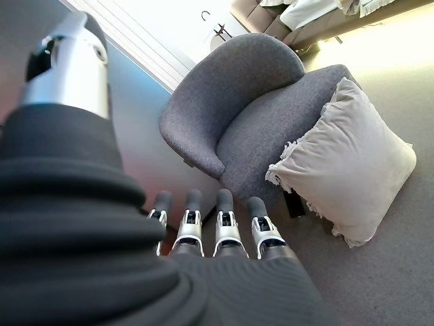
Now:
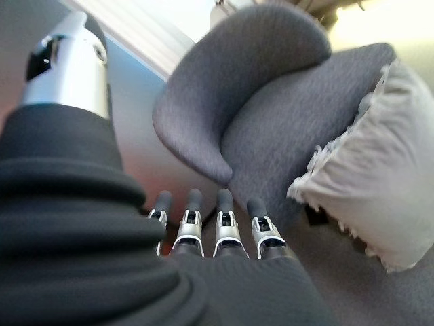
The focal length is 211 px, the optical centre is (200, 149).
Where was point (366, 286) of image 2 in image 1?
[333, 260]
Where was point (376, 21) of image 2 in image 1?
[351, 51]
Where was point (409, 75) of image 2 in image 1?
[353, 87]
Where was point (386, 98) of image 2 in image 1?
[335, 104]
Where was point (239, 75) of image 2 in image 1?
[233, 91]
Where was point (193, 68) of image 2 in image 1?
[194, 84]
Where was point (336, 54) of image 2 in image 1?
[307, 75]
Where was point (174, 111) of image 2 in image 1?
[177, 119]
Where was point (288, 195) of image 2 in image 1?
[266, 179]
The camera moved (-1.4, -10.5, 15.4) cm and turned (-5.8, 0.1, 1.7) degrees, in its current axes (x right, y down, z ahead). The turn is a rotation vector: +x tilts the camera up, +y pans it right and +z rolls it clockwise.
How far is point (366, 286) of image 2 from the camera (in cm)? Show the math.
Same point in image 1: (333, 260)
Lens distortion: small
Corrected for the turn = (333, 260) rotated by (5.8, -0.1, -1.7) degrees = (329, 230)
Parallax in y = 230 - 286 = -56 px
Pixels from centre = 230 - 149 = 81 px
Depth = (focal length * move down - pixels from centre * move ahead) / parallax = (211 * (-10.5) - 81 * 15.4) / (-56) = (-2215.5 - 1247.4) / (-56) = -3462.9 / (-56) = 61.8 cm
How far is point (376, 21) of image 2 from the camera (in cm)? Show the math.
Same point in image 1: (351, 51)
Lens distortion: too large to triangulate
Depth by eye ≈ 128.8 cm
